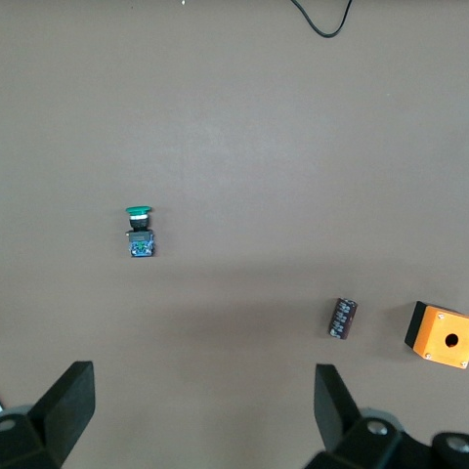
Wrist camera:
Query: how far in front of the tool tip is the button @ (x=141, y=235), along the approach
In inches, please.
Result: Approximately 16.9 inches
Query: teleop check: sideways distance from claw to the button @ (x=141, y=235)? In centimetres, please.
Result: Left by 12.8 centimetres
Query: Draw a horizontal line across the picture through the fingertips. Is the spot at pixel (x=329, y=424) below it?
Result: Yes
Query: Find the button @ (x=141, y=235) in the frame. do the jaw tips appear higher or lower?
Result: Lower
